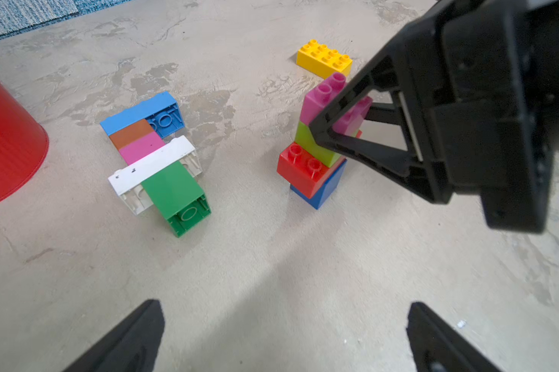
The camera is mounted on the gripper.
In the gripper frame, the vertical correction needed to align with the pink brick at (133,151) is 0.8 cm up.
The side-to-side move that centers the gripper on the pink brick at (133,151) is 12.1 cm to the left.
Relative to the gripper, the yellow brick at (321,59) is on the right.
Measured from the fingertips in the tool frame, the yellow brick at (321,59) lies 4.1 cm to the right, 5.8 cm up and 27.7 cm forward.
